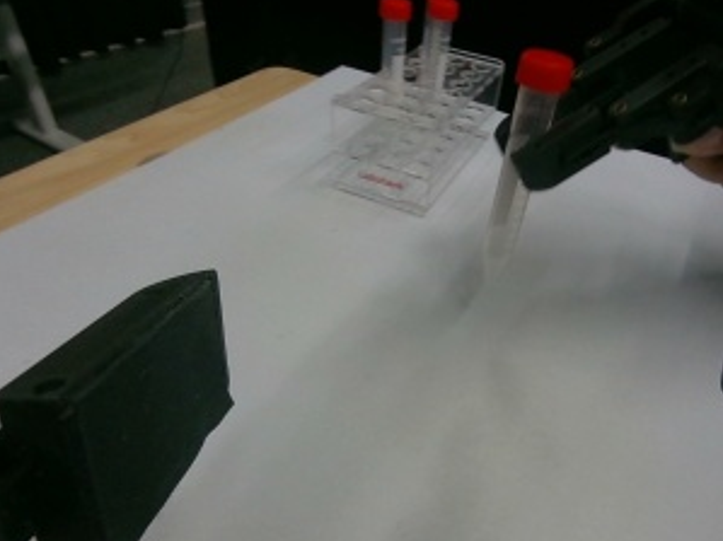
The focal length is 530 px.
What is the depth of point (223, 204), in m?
0.382
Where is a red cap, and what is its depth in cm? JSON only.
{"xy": [545, 73], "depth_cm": 20.5}
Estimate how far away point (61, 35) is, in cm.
192.8
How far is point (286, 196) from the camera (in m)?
0.396
